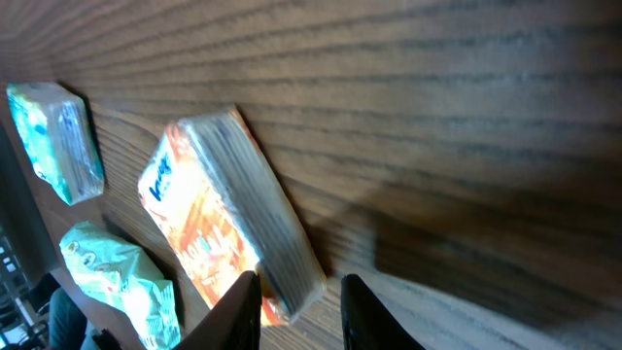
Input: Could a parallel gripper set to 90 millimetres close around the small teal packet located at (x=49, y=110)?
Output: yes
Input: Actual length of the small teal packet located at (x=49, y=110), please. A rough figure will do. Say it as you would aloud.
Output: eighty-two millimetres
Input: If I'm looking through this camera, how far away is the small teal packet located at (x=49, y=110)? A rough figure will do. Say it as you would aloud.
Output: one hundred eighty-eight millimetres
